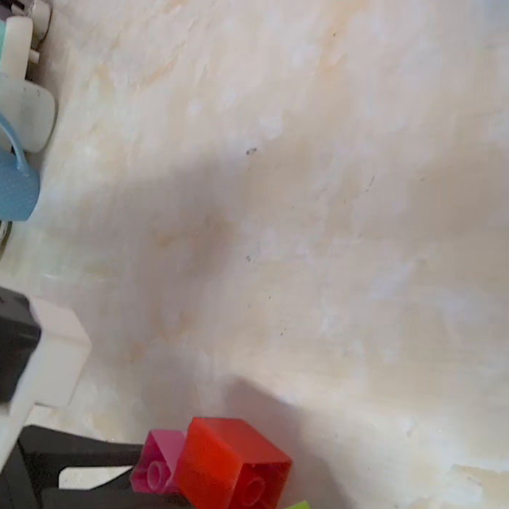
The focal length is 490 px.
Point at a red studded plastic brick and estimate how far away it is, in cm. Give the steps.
Position in the image: (235, 469)
Edge pixels: (180, 459), (281, 492)
Size in the image = sqrt((281 - 180)^2 + (492 - 459)^2) = 106 px
Physical size: about 4.8 cm
Distance = focal length * physical size / size in the image = 490 * 4.8 / 106 = 22.2 cm
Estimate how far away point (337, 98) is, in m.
0.234
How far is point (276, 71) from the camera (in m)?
0.270
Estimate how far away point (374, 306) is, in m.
0.202
